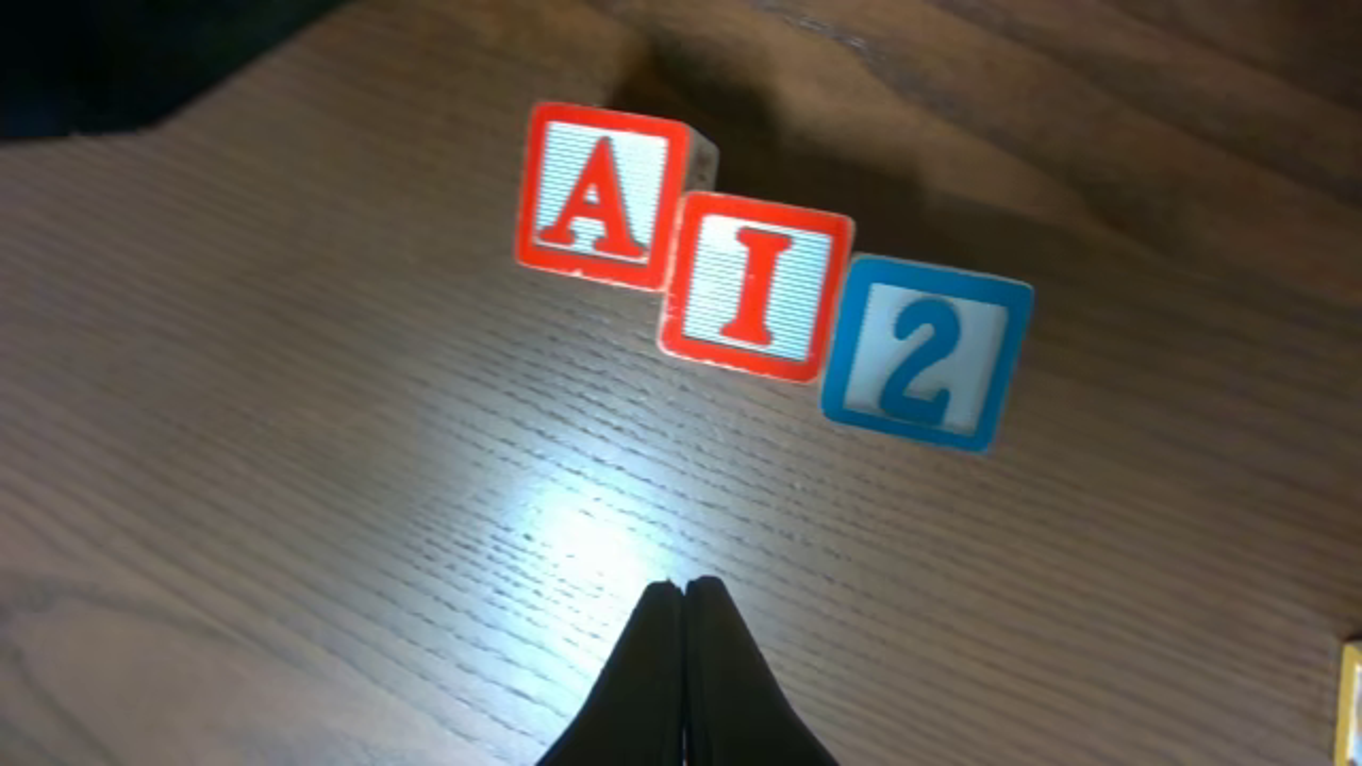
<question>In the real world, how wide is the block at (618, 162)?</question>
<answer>2.9cm</answer>
